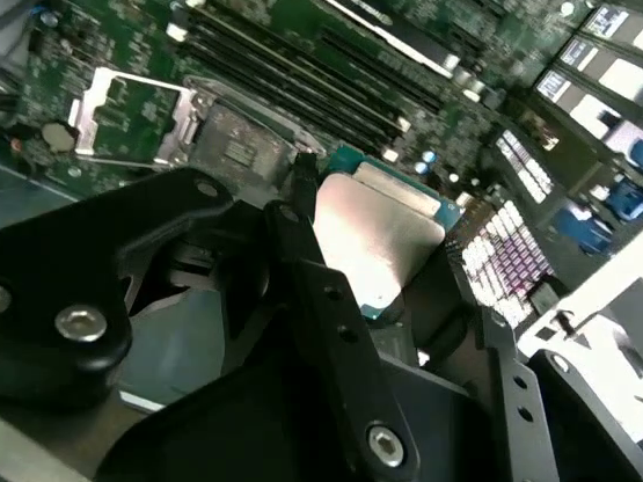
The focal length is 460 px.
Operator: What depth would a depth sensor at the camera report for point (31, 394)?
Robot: 2.3 inches.
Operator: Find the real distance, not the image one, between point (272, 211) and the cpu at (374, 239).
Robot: 1.8 inches.
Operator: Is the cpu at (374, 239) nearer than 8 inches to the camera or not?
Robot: Yes.
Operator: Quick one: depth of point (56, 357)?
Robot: 2.3 inches.
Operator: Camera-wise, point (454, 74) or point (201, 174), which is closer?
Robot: Point (201, 174).
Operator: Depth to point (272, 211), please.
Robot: 4.3 inches.
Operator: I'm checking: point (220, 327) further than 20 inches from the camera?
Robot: No.
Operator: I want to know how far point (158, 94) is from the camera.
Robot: 12.0 inches.
